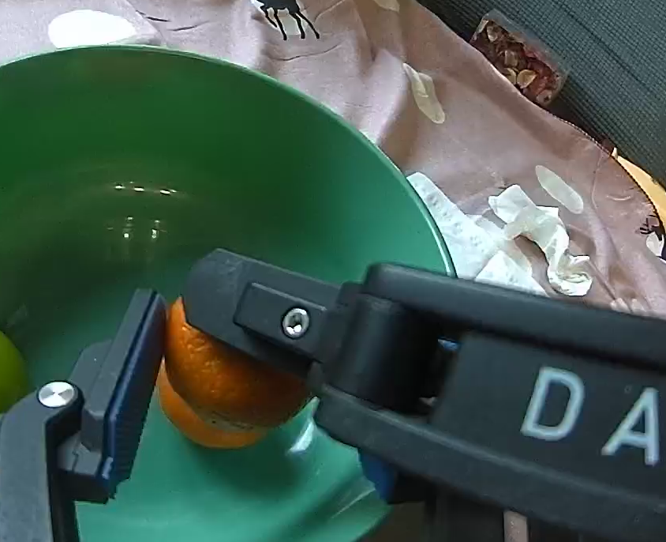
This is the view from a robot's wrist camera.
(1) Tell me how far into the scene the surface at <208, 223> sits, measured from the camera. Answer in m. Just the number.
Solution: 0.224
(2) Checking: how far is the surface at <291, 235> from my camera right now (m)? Just the number.
Solution: 0.226
(3) the depth at the surface at <129, 332> (m)? Just the number.
Solution: 0.096
(4) what is distance of the surface at <110, 249> to the camera
Answer in m. Just the number.
Solution: 0.199
